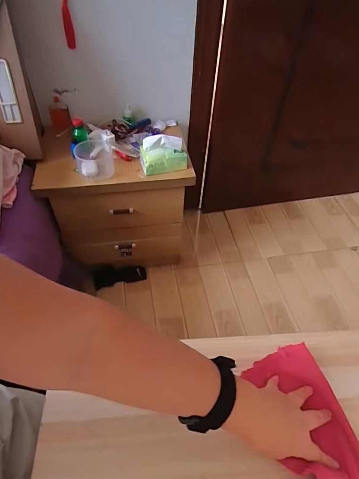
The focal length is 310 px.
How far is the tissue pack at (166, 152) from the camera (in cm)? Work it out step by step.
Edges: (139, 155), (187, 155)
True size ≈ 13.9 cm
Apparent size = 187 - 139 = 48 px
Distance = focal length · true size / apparent size = 310 · 13.9 / 48 = 89.8 cm
